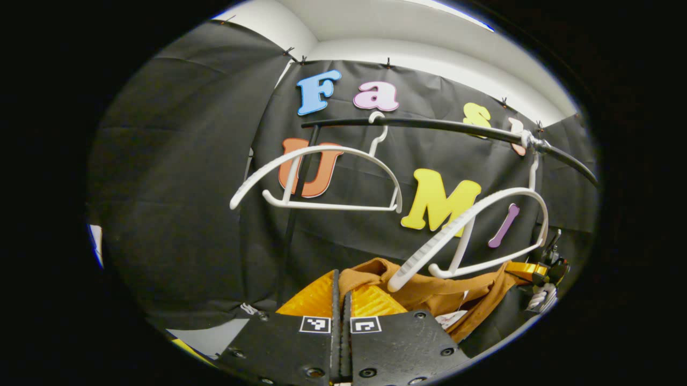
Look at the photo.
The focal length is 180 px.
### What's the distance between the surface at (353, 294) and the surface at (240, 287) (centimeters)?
It's about 110.0 centimeters.

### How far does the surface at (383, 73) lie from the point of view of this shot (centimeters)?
It's about 68.5 centimeters away.

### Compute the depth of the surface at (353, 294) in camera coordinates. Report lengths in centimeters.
Depth: 9.9 centimeters.

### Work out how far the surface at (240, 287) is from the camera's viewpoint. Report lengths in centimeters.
It's about 77.3 centimeters away.

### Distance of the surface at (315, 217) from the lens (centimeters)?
It's about 71.7 centimeters away.

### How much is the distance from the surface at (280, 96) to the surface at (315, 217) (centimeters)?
Best guess: 73.2 centimeters.

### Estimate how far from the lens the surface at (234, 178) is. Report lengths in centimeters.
Its depth is about 68.5 centimeters.

